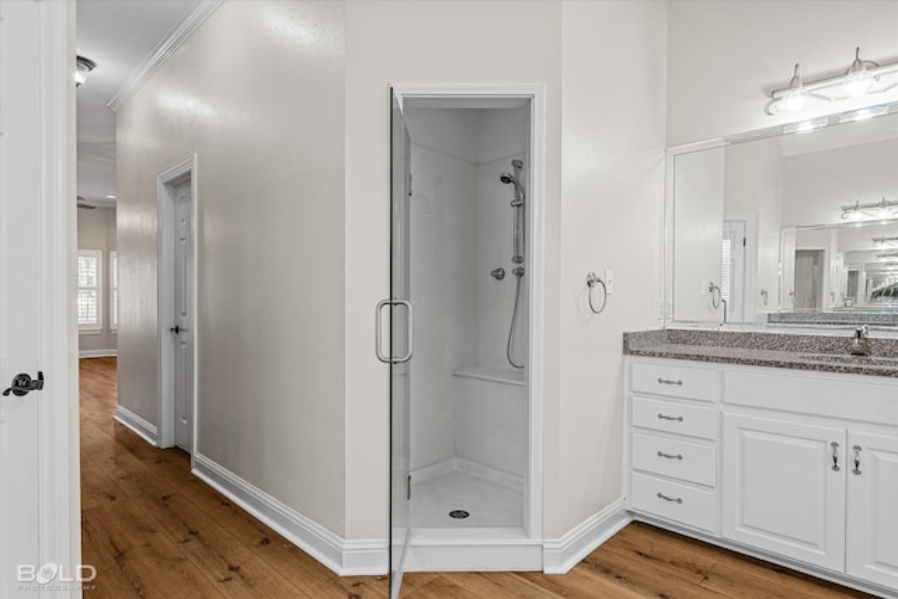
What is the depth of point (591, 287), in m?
2.525
